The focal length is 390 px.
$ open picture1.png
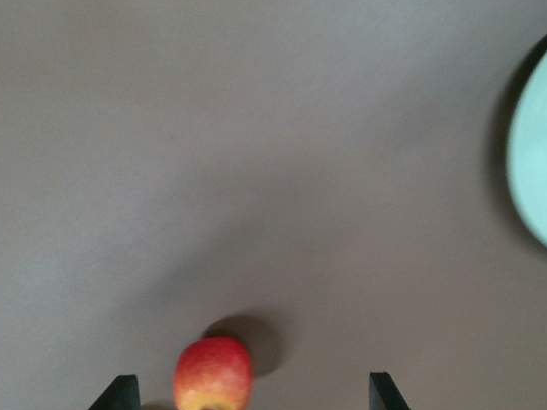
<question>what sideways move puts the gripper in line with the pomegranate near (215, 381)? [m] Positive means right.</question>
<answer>-0.048</answer>
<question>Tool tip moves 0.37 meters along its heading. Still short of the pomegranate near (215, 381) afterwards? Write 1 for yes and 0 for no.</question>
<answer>0</answer>
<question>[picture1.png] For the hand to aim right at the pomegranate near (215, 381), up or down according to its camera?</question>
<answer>down</answer>
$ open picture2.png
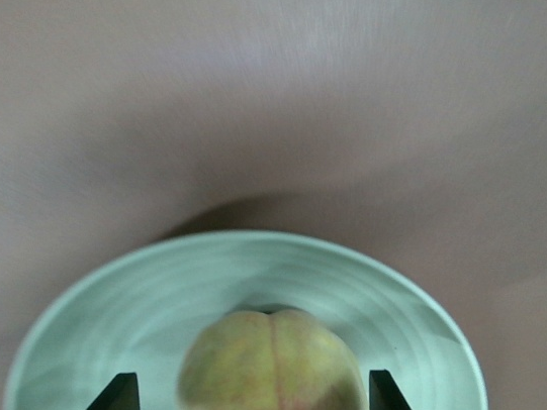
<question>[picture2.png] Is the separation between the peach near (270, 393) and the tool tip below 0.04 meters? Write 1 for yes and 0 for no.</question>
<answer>1</answer>
